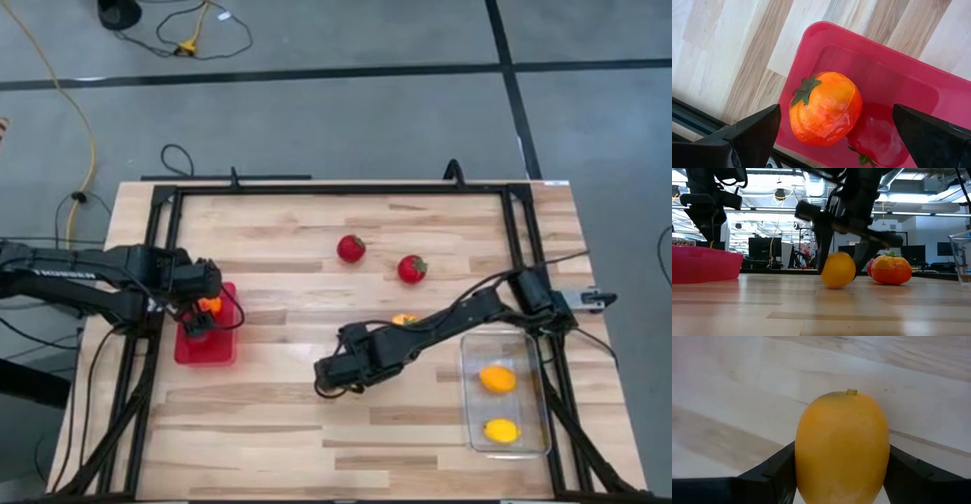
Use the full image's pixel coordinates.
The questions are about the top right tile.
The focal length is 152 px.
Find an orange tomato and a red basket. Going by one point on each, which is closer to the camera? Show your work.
Orange tomato: at (826, 109), depth ≈ 12.5 cm
Red basket: at (905, 84), depth ≈ 19.6 cm
Depths: 12.5 < 19.6
Answer: orange tomato
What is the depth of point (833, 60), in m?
0.201
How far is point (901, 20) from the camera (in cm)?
18.7
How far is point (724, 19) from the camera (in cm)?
20.9
